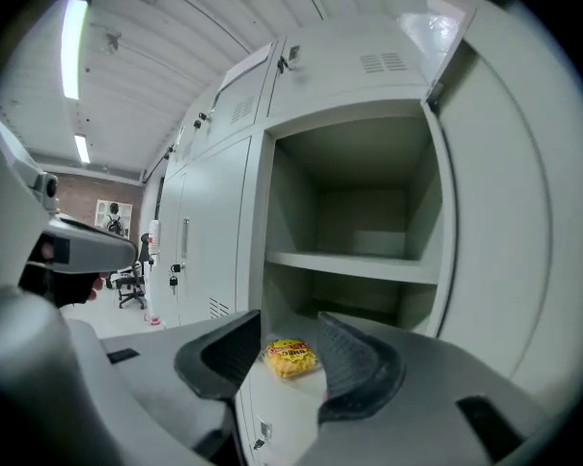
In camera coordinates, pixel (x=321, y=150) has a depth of 0.282 m.
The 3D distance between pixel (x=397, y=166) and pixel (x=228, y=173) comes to 0.392 m.
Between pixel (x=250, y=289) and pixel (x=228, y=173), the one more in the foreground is pixel (x=250, y=289).
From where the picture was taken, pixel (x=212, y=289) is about 0.255 m away.
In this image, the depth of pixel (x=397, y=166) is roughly 0.303 m.
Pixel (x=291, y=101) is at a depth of 0.199 m.
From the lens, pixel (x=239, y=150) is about 0.245 m away.
